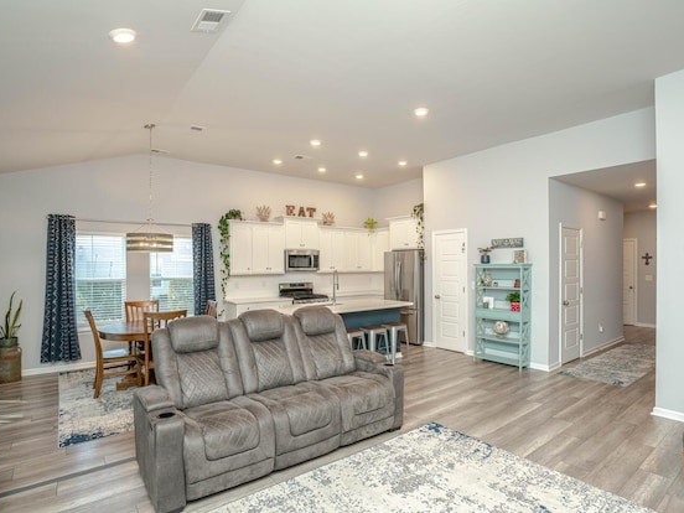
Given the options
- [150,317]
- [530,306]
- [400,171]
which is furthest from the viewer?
[400,171]

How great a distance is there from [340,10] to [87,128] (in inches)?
134

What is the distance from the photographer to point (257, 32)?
121 inches

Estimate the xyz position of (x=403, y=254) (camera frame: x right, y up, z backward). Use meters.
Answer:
(1.20, 0.04, -7.86)

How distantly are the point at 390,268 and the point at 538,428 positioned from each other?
4573 mm

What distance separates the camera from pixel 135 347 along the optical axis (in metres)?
5.45

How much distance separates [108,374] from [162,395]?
3.05m

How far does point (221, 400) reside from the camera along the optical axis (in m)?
3.38

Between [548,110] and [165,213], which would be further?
[165,213]

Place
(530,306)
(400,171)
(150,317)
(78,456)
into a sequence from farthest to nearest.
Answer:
(400,171) → (530,306) → (150,317) → (78,456)

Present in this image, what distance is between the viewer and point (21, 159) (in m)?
5.25

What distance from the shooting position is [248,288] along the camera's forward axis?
25.3 feet

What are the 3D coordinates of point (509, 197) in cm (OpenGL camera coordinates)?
(262, 92, -626)

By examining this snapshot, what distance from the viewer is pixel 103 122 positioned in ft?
14.9

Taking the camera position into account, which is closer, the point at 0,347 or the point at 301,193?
the point at 0,347

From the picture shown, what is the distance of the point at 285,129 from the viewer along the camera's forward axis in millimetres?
5376

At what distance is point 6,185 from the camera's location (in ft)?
19.1

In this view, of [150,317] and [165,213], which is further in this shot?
[165,213]

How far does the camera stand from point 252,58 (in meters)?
3.47

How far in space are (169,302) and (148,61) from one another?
4.67 meters

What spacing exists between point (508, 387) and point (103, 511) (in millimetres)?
4378

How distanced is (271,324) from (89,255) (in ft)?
13.7

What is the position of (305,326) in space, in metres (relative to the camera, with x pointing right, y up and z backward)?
(-0.37, -0.72, -4.15)
